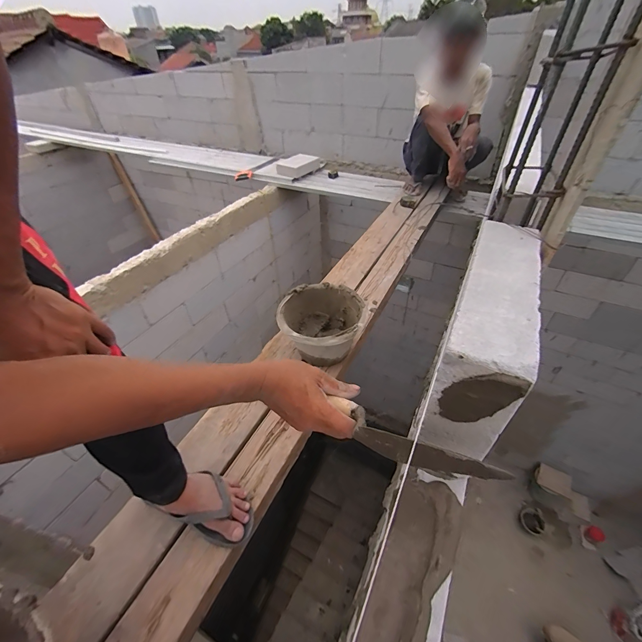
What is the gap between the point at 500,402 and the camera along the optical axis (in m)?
0.288

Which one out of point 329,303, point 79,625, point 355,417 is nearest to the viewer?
point 355,417

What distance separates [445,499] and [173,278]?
1898 mm

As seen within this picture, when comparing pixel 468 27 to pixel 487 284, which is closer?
pixel 487 284

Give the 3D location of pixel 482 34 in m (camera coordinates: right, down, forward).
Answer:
(0.950, -1.683, 1.884)

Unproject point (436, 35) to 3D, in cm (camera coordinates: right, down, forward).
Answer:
(72.3, -178.9, 201.2)

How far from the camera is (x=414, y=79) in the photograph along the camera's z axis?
221.9 cm

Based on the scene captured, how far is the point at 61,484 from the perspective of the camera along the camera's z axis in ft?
5.539

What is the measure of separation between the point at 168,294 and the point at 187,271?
0.606ft

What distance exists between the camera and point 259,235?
98.29 inches

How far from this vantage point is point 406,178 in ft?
8.615

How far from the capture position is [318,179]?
2513mm

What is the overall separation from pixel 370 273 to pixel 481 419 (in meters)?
1.113

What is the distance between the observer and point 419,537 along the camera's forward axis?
13.79 inches

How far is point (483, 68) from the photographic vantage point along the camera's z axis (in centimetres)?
176.4

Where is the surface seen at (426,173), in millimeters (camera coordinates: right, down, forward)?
(661, -925, 2005)

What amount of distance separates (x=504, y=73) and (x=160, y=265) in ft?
8.218

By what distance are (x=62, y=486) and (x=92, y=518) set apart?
0.252 meters

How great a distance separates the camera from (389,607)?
1.013 ft

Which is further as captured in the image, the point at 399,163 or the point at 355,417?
the point at 399,163

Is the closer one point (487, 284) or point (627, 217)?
point (487, 284)

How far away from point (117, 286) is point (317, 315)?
1168mm

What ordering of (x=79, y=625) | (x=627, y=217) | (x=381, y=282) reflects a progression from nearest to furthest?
(x=79, y=625), (x=381, y=282), (x=627, y=217)
